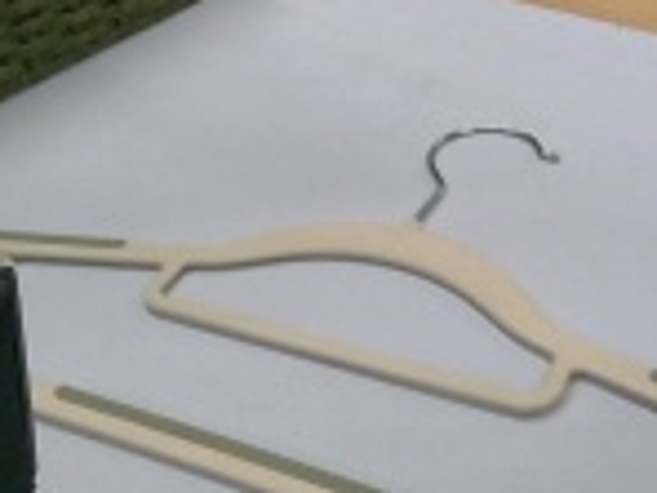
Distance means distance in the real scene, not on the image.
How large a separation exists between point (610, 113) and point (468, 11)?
126mm

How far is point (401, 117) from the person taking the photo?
434 mm

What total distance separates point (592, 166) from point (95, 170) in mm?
213

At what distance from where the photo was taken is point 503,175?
0.389m

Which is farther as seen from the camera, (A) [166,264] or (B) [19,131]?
(B) [19,131]

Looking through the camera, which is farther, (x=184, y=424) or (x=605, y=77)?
(x=605, y=77)

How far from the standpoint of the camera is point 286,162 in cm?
41.7

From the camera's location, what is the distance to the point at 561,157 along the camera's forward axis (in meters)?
0.392

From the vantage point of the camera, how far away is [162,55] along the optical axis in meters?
0.512

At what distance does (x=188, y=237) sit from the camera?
1.249 feet

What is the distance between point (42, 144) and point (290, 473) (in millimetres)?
240

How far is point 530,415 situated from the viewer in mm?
288

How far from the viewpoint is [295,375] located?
1.032ft

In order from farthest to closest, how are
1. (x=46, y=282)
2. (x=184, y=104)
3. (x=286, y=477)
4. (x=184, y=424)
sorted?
(x=184, y=104) → (x=46, y=282) → (x=184, y=424) → (x=286, y=477)

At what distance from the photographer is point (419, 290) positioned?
340 millimetres

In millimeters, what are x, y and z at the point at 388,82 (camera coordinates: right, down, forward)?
(29, -78, 460)

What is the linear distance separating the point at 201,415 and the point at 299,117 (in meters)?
0.181

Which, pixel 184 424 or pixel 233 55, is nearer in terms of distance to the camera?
pixel 184 424

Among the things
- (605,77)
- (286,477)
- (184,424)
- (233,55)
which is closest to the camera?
(286,477)

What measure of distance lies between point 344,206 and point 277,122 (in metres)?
0.078

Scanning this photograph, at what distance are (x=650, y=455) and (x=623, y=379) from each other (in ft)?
0.091

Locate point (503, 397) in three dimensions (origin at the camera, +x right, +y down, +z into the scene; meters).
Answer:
(0.053, 0.046, 0.292)

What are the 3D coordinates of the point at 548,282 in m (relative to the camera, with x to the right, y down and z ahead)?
(0.077, 0.012, 0.334)
